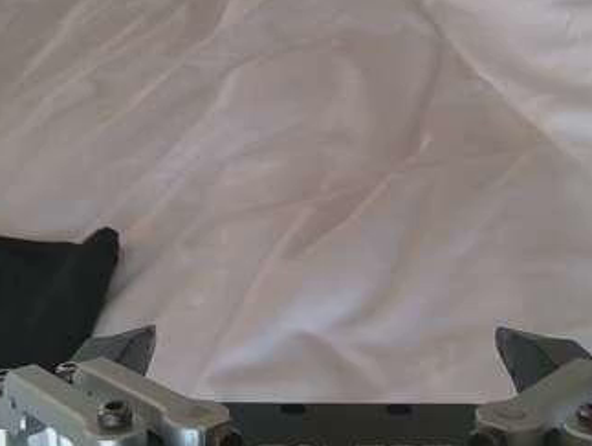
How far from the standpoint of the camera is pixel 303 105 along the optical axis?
0.639 meters

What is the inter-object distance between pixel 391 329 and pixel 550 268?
9.3 cm

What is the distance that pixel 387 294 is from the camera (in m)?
0.394

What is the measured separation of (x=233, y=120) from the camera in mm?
648

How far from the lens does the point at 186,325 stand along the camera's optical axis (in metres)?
0.429

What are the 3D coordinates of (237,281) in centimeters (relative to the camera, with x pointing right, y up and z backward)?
(-3.6, -3.6, -44.3)

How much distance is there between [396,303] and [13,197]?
0.376 metres

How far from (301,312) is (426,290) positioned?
69 millimetres

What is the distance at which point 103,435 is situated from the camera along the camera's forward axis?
126mm

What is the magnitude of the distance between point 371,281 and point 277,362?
0.232ft

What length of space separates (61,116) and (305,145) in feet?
1.020

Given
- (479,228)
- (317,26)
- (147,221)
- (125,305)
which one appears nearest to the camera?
(479,228)

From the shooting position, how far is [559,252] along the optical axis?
15.57 inches

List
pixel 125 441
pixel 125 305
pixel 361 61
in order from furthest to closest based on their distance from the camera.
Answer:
pixel 361 61 → pixel 125 305 → pixel 125 441

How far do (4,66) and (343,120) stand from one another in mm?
583

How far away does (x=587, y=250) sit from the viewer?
1.292ft

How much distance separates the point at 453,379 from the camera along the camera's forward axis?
1.126ft

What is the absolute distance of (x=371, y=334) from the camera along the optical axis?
37.5 cm

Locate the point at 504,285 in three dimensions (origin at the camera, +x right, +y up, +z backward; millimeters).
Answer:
(110, -33, -381)

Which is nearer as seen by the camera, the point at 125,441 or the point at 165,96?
the point at 125,441

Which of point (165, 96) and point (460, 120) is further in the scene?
point (165, 96)

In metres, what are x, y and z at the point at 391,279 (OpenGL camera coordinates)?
(0.053, -0.031, -0.402)

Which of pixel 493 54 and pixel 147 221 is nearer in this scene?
pixel 147 221
